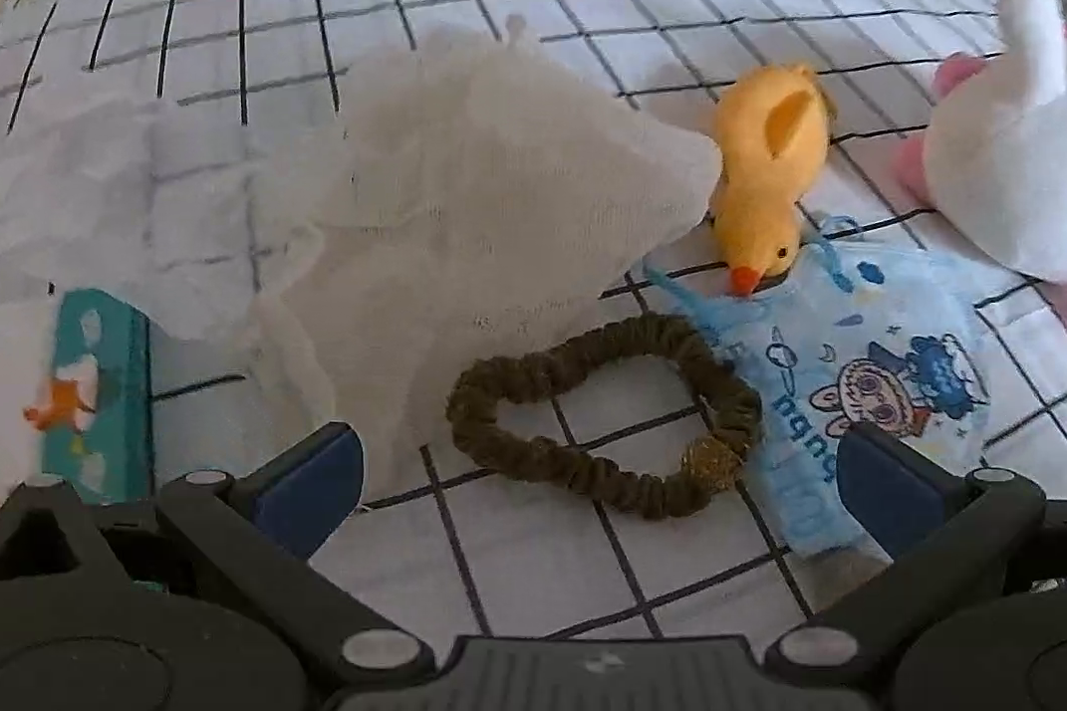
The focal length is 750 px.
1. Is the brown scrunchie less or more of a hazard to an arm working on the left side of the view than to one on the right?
less
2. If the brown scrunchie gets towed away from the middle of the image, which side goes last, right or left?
left
